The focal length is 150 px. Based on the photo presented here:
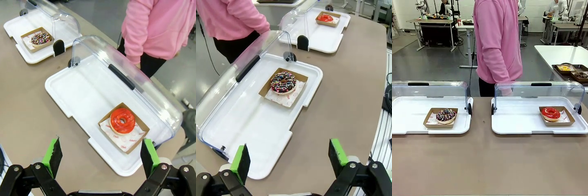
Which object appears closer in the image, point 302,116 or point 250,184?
point 250,184

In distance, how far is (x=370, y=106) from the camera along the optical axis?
19.41 inches

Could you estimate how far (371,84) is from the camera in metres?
0.545

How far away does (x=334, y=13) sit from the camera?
0.824 metres

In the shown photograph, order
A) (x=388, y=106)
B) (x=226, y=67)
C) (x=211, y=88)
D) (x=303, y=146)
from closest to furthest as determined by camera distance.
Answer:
1. (x=211, y=88)
2. (x=303, y=146)
3. (x=388, y=106)
4. (x=226, y=67)

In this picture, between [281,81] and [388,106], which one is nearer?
[281,81]

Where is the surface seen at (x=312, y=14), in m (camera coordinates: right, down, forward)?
(0.127, -0.546, 0.864)

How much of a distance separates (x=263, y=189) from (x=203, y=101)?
0.299 m

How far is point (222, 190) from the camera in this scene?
0.082 m

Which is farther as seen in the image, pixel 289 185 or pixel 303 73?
pixel 303 73

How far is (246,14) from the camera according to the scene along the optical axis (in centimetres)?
53.9

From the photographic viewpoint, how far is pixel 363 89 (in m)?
0.533

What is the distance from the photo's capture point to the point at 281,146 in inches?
16.37

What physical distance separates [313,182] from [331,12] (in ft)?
3.034

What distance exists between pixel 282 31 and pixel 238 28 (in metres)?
0.320

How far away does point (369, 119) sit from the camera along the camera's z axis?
466mm

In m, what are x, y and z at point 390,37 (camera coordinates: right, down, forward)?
(1.675, -1.032, 1.994)

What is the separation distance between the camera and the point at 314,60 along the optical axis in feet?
2.064

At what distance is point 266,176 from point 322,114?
0.867 feet

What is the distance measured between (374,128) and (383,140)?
0.185 meters

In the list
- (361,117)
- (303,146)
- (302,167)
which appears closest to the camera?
(302,167)

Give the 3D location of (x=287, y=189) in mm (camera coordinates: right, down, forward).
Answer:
(-14, 262, 364)

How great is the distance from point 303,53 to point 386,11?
2381 mm
